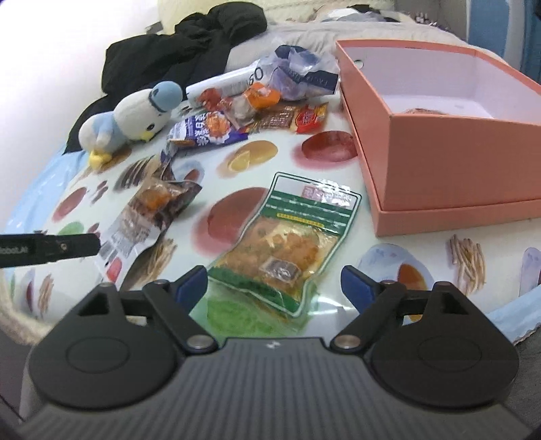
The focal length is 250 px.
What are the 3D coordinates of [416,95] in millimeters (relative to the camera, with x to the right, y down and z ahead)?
(279, -227, 401)

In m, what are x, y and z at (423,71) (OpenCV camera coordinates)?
(0.283, -0.265, 0.362)

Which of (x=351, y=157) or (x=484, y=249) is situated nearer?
(x=484, y=249)

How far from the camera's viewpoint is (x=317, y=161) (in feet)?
1.03

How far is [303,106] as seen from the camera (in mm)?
424

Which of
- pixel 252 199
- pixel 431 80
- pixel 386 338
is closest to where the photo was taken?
pixel 386 338

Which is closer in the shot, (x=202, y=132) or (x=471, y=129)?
(x=471, y=129)

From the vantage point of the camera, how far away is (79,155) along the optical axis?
54.1 centimetres

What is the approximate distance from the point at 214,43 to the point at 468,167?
770 mm

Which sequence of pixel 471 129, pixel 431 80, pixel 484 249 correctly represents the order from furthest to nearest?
pixel 431 80 > pixel 484 249 > pixel 471 129

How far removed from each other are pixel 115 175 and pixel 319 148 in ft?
1.25

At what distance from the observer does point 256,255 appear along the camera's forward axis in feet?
0.69

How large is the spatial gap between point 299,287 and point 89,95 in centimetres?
189.6

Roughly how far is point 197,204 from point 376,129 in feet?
0.72

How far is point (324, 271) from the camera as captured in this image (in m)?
0.20

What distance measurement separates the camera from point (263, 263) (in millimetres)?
198

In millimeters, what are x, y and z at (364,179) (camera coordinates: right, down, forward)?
(100, -34, 267)

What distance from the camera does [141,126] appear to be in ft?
1.44

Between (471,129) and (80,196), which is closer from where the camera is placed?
(471,129)

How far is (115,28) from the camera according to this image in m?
1.40

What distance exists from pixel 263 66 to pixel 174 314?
0.49 m

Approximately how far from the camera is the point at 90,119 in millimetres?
410

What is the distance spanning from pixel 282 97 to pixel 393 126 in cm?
32.2
